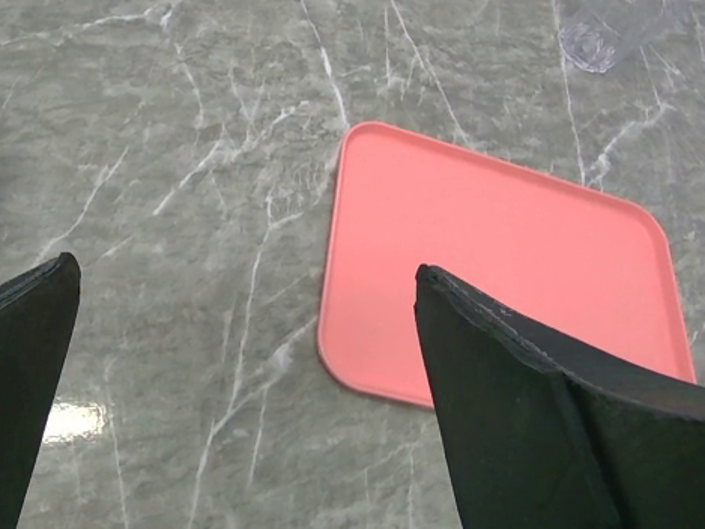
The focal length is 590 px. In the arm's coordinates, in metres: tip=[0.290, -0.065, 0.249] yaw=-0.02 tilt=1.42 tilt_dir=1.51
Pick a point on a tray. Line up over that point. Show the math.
Tray: pixel (573, 254)
Spot straight below the gripper: (151, 431)
Offset right in the image ≈ 0.331 m
Offset up in the image ≈ 0.157 m
Image right, in the arm's axes = (cos(yaw), sin(yaw)) = (cos(-0.02), sin(-0.02)) = (1.000, -0.020)
Image up, in the arm's axes = (-sin(yaw), cos(yaw)) = (0.020, 1.000)
Move = offset right × image right + offset up × image up = 0.331 × (1.000, -0.020) + 0.157 × (0.020, 1.000) = (0.334, 0.150) m
Goal = tip + move = (0.290, -0.065) + (0.334, 0.150) = (0.624, 0.085) m
Distance to move = √(0.334² + 0.150²) = 0.366 m
Lined up already (within 0.02 m)? 0.366 ≥ 0.02, so no
